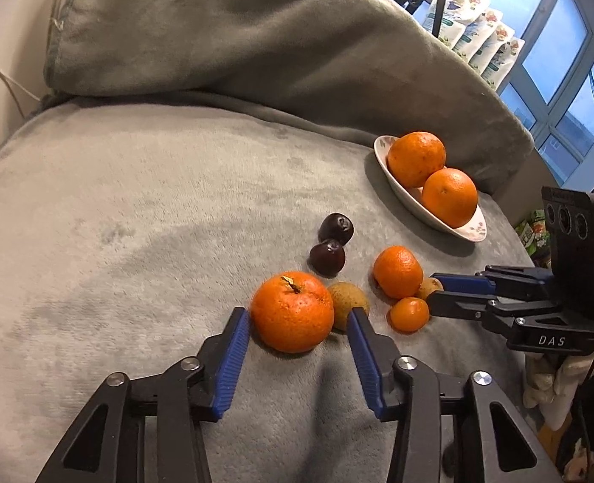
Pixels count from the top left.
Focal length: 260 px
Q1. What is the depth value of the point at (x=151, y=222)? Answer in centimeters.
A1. 14.3 cm or so.

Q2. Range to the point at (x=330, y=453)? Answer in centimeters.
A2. The depth is 9.5 cm.

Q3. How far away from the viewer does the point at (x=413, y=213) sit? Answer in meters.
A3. Approximately 0.259 m.

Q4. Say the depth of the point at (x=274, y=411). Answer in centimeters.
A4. The depth is 10.2 cm.

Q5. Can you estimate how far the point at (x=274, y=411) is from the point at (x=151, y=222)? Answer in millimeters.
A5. Roughly 127 mm.

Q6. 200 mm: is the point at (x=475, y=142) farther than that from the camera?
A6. Yes.

